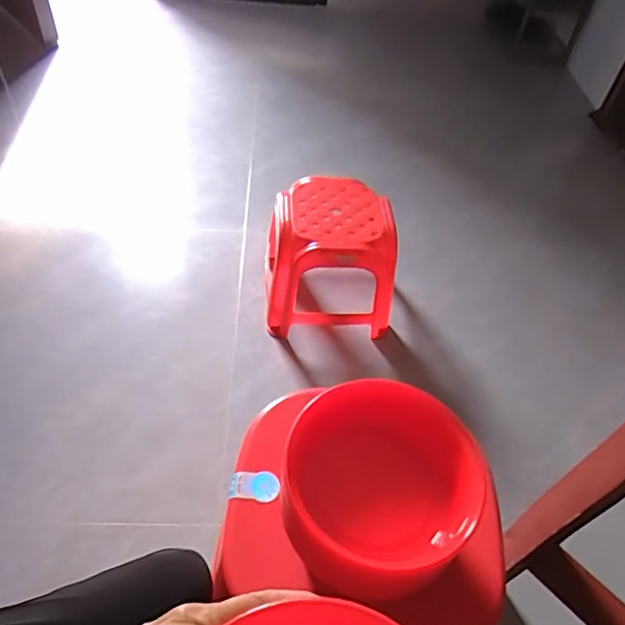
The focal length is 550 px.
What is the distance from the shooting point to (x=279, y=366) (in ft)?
4.15

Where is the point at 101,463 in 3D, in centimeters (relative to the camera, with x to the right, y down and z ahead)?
(-40.1, 28.7, 104.3)

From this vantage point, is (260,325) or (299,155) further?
(299,155)

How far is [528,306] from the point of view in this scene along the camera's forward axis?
1420mm

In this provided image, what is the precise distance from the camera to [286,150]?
1818mm

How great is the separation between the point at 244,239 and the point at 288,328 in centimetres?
36.4

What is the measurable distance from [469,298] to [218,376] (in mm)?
683

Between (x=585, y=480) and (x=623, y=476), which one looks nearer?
(x=623, y=476)

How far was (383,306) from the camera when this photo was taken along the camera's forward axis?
1.25 metres

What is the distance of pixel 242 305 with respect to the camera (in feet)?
4.44

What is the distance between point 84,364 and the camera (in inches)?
46.72

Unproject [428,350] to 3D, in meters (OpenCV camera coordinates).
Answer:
(0.274, 0.089, 1.300)

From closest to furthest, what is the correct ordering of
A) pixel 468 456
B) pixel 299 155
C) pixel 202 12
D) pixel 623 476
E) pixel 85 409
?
pixel 468 456 → pixel 623 476 → pixel 85 409 → pixel 299 155 → pixel 202 12

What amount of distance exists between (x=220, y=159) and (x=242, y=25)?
1.11 meters

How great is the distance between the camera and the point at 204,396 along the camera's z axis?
1.17 m

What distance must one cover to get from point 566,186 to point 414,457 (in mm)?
2028

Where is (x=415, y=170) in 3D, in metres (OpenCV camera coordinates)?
(0.351, -0.484, 1.875)

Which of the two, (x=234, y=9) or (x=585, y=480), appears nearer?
(x=585, y=480)

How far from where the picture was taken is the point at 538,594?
3.074ft

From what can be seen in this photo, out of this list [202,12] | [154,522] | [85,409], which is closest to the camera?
[154,522]

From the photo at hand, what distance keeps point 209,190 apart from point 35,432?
856 mm

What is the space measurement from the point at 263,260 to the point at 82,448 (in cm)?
66.4

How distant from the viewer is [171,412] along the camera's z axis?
1127 millimetres
